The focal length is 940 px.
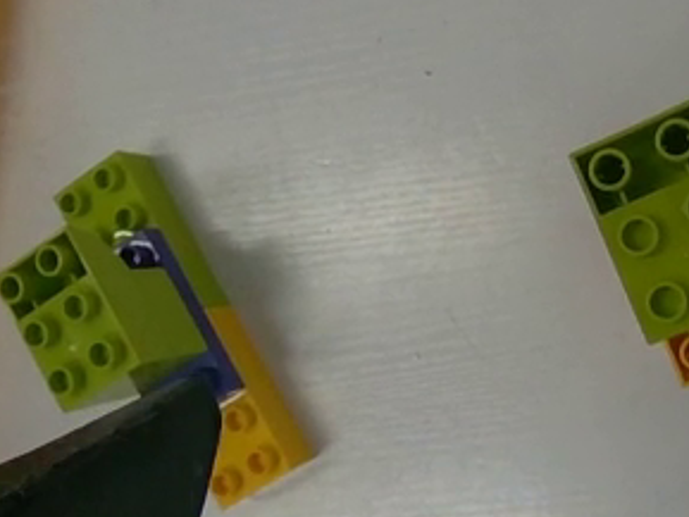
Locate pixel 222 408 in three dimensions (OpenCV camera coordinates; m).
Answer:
(-0.040, 0.051, 0.325)

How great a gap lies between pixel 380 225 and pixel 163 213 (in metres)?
0.077

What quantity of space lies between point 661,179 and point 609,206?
0.044ft

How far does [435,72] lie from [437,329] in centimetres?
8.7

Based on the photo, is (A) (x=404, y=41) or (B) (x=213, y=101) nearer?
(A) (x=404, y=41)

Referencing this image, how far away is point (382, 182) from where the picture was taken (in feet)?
1.063

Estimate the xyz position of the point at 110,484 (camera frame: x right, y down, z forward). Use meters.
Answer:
(-0.028, 0.028, 0.120)

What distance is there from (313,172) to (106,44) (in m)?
0.095

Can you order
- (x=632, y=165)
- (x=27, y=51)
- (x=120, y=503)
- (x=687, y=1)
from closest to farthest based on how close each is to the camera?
1. (x=120, y=503)
2. (x=632, y=165)
3. (x=687, y=1)
4. (x=27, y=51)

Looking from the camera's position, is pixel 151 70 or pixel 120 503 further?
pixel 151 70

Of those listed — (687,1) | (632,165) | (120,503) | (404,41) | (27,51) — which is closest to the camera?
(120,503)

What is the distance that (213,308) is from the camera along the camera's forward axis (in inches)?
13.13

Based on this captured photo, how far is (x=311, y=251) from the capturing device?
1.097 feet

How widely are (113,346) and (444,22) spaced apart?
14.7 cm

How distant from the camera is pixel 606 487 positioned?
295 millimetres

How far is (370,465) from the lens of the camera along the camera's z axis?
32.7 cm

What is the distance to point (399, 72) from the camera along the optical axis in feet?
1.054

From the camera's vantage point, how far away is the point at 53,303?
0.297 meters

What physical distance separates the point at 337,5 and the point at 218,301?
0.362 ft

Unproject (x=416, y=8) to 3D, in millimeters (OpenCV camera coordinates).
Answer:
(25, -84, 319)

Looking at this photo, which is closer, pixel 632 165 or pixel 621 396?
pixel 632 165

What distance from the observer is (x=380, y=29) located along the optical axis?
324 mm

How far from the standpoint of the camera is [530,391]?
1.000ft
